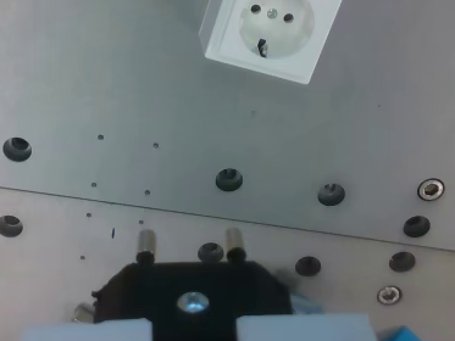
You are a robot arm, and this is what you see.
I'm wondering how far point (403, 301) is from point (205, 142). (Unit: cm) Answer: 19.4 centimetres.
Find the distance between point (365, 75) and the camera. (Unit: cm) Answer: 45.9 centimetres.
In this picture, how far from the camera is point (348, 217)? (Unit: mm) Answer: 510 millimetres.
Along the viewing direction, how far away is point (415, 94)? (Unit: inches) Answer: 18.4 inches.
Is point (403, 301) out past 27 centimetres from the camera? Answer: Yes.
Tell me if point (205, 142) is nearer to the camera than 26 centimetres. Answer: No.
